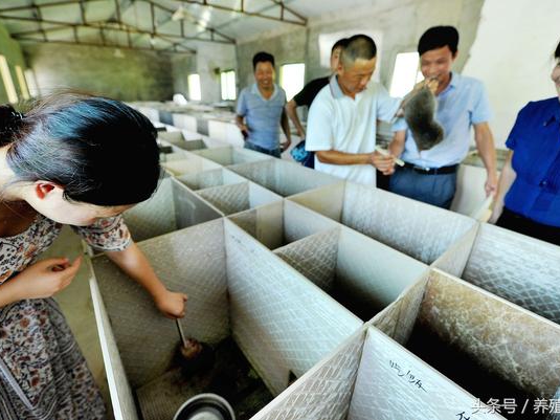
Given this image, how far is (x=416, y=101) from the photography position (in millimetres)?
1559

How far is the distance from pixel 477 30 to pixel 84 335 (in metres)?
4.81

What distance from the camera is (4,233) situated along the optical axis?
64cm

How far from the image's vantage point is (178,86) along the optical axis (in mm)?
12177

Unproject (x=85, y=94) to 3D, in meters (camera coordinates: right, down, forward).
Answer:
(-0.41, -0.24, 0.57)

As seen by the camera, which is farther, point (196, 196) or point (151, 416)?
point (196, 196)

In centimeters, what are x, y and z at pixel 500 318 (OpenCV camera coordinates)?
(59, 29, 76)

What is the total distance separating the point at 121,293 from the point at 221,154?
5.35 ft

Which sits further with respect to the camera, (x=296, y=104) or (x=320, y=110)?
(x=296, y=104)

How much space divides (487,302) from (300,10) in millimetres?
6139

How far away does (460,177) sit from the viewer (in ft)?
7.44

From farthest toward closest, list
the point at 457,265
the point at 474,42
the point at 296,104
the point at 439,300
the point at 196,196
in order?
the point at 474,42
the point at 296,104
the point at 196,196
the point at 457,265
the point at 439,300

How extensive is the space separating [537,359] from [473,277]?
0.41 metres

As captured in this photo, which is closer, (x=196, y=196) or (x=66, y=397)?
(x=66, y=397)

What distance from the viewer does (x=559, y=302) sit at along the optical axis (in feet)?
3.06

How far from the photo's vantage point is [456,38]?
4.87 feet

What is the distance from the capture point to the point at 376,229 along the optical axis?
141cm

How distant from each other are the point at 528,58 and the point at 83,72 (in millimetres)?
12956

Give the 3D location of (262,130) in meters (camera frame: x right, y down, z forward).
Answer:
(-0.18, -0.78, 2.74)

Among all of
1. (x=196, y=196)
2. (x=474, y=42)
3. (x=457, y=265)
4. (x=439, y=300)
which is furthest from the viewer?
(x=474, y=42)

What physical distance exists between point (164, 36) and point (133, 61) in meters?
4.71

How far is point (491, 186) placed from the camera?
5.67ft

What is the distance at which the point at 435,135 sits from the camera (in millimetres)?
1645
